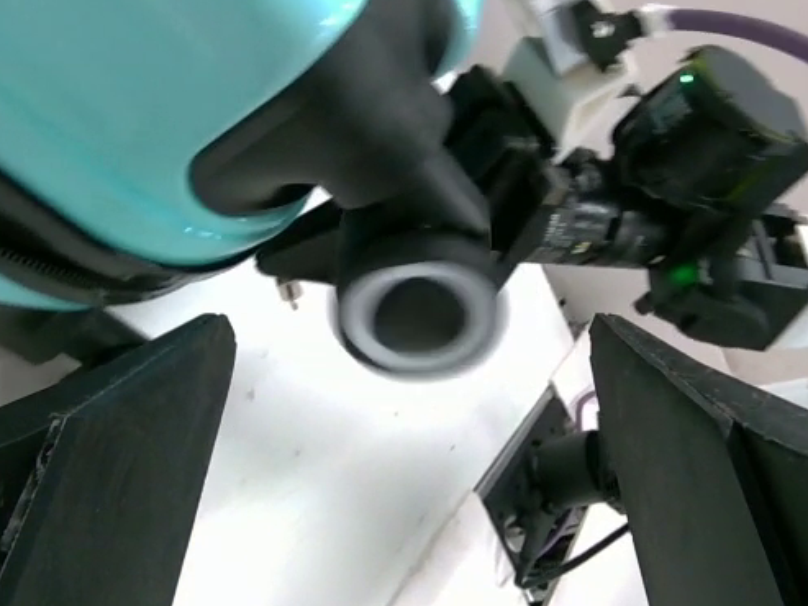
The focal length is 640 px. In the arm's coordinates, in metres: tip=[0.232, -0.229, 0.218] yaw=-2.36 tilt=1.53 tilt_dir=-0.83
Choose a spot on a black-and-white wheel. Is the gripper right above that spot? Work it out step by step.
Black-and-white wheel: pixel (418, 318)
Where the gripper would land: (10, 491)
Error right in the picture ~ 0.036 m
Error up in the picture ~ 0.029 m
Picture right, in the arm's axes = (cos(yaw), sin(yaw)) = (cos(-2.36), sin(-2.36)) = (-0.710, -0.704)
Picture up, in the arm's axes = (-sin(yaw), cos(yaw)) = (0.704, -0.710)
Move = error right * picture right + error up * picture up = 0.036 * (-0.710, -0.704) + 0.029 * (0.704, -0.710) = (-0.005, -0.046) m
Goal = tip + move = (0.232, -0.229) + (-0.005, -0.046) = (0.227, -0.275) m
Distance to move = sqrt((-0.005)**2 + (-0.046)**2) = 0.046 m
Lined up (within 0.02 m)? 0.046 >= 0.02, so no
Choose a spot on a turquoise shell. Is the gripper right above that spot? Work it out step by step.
Turquoise shell: pixel (153, 18)
Where the gripper would land: (10, 491)
Error right in the picture ~ -0.076 m, ignoring height (the point only appears right of the landing spot because of the viewpoint)
Error up in the picture ~ 0.032 m
Picture right, in the arm's axes = (cos(yaw), sin(yaw)) = (cos(-2.36), sin(-2.36)) = (-0.710, -0.704)
Picture up, in the arm's axes = (-sin(yaw), cos(yaw)) = (0.704, -0.710)
Move = error right * picture right + error up * picture up = -0.076 * (-0.710, -0.704) + 0.032 * (0.704, -0.710) = (0.076, 0.031) m
Goal = tip + move = (0.232, -0.229) + (0.076, 0.031) = (0.308, -0.198) m
Distance to move = sqrt(0.076**2 + 0.031**2) = 0.082 m
Lined up (within 0.02 m)? 0.082 >= 0.02, so no
